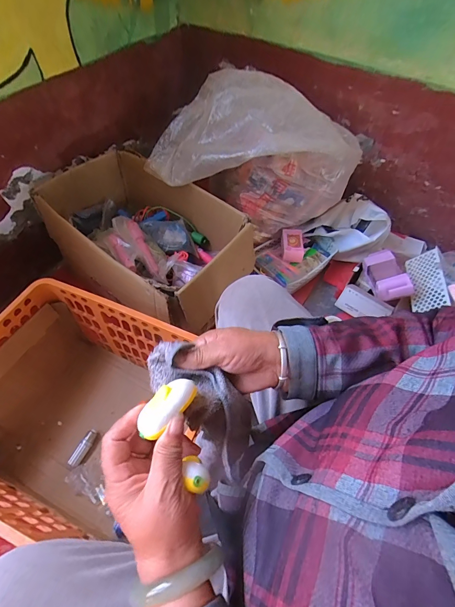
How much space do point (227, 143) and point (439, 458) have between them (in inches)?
33.53

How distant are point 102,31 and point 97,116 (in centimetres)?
22.9

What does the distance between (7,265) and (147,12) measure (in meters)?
0.970

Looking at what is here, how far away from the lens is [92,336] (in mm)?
849

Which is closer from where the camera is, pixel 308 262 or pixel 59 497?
pixel 59 497

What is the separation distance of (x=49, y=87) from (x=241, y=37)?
68.6 centimetres

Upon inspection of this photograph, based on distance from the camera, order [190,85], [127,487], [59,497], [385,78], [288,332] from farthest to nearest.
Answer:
1. [190,85]
2. [385,78]
3. [59,497]
4. [288,332]
5. [127,487]

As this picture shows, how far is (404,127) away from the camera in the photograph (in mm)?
967

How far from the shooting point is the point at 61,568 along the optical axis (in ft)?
1.035

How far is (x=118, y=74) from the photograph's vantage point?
1.067 metres

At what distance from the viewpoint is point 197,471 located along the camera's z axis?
0.259 meters

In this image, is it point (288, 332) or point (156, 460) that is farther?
point (288, 332)

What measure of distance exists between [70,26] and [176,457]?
115.4cm

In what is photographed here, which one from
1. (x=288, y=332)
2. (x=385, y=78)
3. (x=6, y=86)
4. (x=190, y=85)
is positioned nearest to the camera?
(x=288, y=332)

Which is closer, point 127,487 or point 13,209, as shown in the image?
point 127,487

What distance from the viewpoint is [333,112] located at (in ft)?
3.760

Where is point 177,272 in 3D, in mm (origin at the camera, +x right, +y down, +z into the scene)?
(-137, -85, 863)

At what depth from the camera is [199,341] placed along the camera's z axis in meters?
0.335

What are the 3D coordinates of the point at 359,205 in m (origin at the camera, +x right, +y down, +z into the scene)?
(0.447, -0.331, 1.071)

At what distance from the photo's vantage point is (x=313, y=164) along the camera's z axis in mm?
845

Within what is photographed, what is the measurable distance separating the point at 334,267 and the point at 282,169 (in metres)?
0.435

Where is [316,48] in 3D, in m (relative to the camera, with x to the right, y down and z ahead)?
(0.283, -0.813, 1.008)

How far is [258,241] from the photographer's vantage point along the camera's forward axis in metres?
1.101
